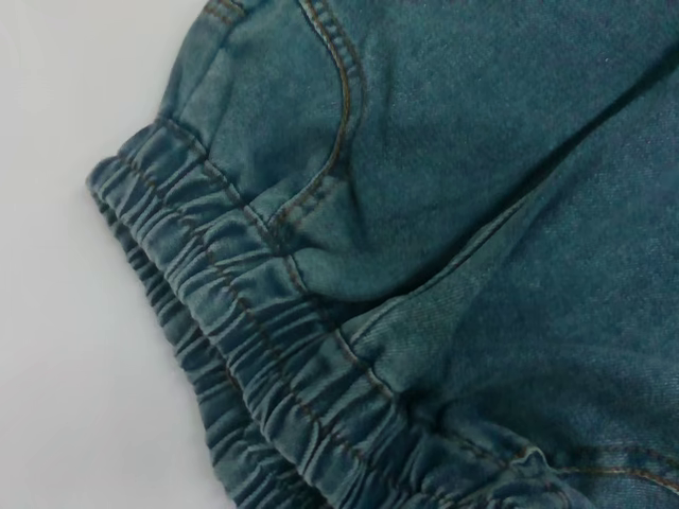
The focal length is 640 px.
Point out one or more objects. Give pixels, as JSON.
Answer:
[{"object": "gathered elastic band", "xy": [244, 350]}]

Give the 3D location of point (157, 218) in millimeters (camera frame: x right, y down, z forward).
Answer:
(-67, -15, 250)

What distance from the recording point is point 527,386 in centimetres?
23.0

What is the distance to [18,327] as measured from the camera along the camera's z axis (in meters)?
0.257

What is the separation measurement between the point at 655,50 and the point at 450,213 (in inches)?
4.06

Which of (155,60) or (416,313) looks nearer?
(416,313)

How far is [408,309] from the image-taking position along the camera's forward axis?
0.757ft

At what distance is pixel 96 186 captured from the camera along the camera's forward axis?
255 mm

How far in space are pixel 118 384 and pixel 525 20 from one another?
0.215m

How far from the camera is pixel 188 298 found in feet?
0.783

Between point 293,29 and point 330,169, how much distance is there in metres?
0.063

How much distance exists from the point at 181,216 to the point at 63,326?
64mm

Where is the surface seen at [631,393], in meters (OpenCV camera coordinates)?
(0.103, 0.047, 0.226)

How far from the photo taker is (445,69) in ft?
0.852

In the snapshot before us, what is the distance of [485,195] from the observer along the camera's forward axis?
0.248 metres

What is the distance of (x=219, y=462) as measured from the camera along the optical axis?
235mm
